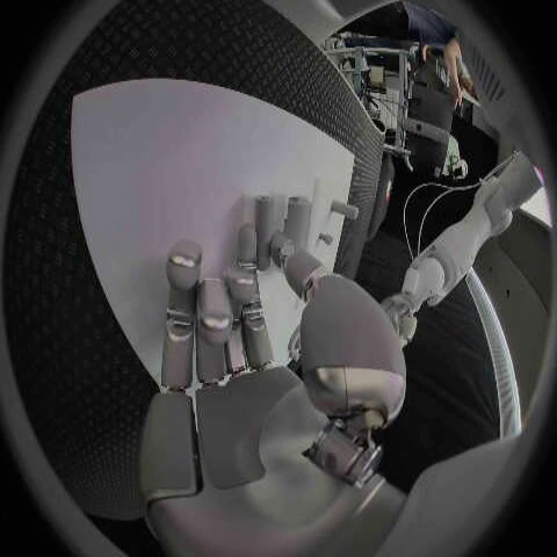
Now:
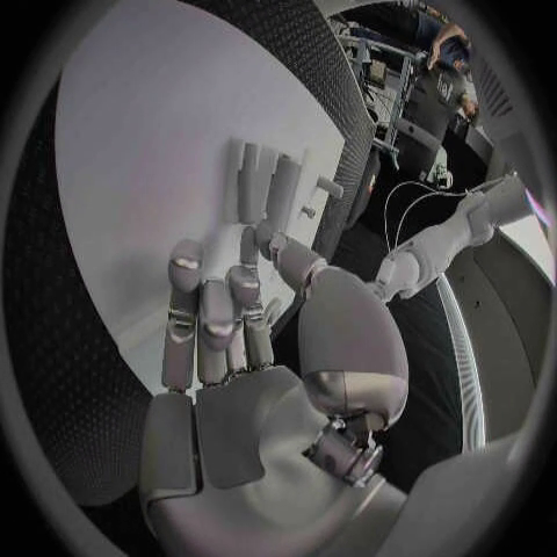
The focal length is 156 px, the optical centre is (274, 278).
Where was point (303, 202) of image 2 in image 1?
[319, 230]
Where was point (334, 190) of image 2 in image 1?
[349, 213]
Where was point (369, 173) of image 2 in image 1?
[384, 181]
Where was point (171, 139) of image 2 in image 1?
[187, 204]
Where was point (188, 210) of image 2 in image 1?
[210, 263]
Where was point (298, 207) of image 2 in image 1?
[315, 236]
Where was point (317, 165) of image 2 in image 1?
[329, 191]
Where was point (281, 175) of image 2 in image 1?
[293, 221]
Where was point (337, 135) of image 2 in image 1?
[346, 155]
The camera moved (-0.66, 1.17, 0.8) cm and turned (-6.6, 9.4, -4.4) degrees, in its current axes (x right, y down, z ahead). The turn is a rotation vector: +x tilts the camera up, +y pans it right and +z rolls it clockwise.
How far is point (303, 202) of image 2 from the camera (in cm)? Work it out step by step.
Match in image 1: (319, 230)
Lens distortion: too large to triangulate
Depth by eye ≈ 21.9 cm
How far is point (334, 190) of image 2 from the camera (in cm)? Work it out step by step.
Match in image 1: (349, 213)
Lens distortion: too large to triangulate
Depth by eye ≈ 21.2 cm
